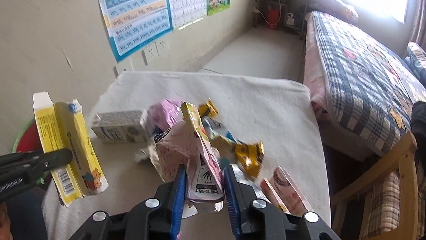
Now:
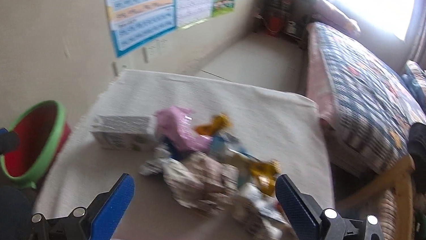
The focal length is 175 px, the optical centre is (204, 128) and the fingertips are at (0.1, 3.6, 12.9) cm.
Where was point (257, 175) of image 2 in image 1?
[242, 157]
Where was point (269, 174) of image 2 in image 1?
[254, 155]
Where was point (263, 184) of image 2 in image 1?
[247, 165]
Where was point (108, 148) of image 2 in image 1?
[109, 142]
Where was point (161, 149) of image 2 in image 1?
[151, 138]
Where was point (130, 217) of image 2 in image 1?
[124, 200]
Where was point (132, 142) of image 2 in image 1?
[127, 134]
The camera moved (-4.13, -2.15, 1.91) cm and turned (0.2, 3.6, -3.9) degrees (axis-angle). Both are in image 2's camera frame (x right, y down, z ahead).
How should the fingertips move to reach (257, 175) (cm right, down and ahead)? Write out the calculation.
Same point in image 1: (242, 157)
Lens distortion: too large to triangulate
Estimated depth ≈ 24.1 cm
Right of the camera ≈ 7.7 cm
Down from the camera ≈ 6.9 cm
From the fingertips = (right, down, depth) - fingertips = (7.7, 6.9, 24.1) - (0.1, 3.6, 12.9) = (7.6, 3.3, 11.2) cm
Between the fingers? no
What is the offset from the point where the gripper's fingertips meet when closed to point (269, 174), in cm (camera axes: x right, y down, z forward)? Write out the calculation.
Same point in image 1: (254, 155)
Lens distortion: too large to triangulate
Estimated depth ≈ 24.0 cm
Right of the camera ≈ 9.7 cm
Down from the camera ≈ 6.8 cm
From the fingertips = (right, down, depth) - fingertips = (9.7, 6.8, 24.0) - (0.1, 3.6, 12.9) = (9.6, 3.2, 11.1) cm
Between the fingers? no
